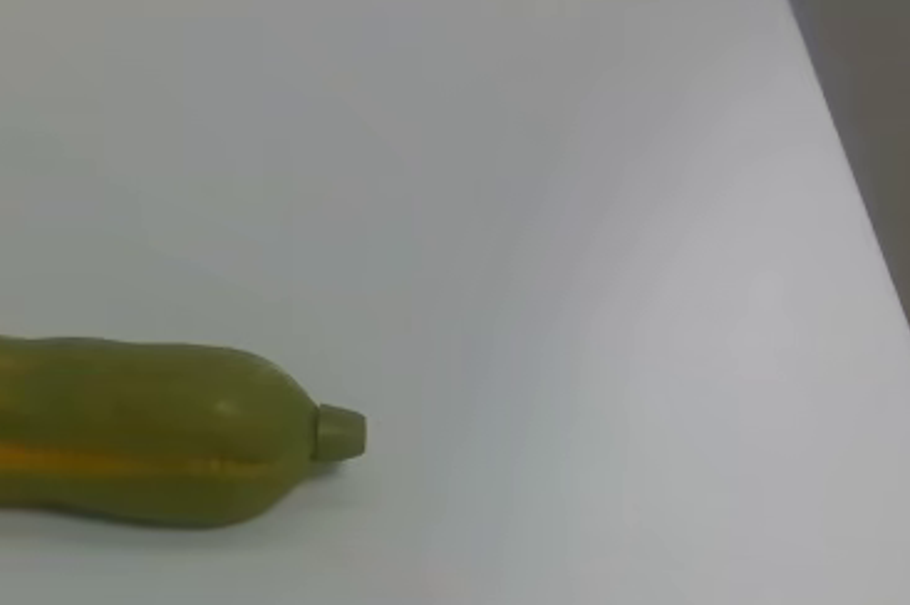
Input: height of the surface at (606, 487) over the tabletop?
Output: 0.0 centimeters
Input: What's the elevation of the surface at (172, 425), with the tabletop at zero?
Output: 3.6 centimeters
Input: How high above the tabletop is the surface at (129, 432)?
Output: 3.3 centimeters
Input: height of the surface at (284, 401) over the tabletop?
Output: 3.5 centimeters
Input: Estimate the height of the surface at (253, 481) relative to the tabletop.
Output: 2.1 centimeters
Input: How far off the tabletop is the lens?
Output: 37.0 centimeters
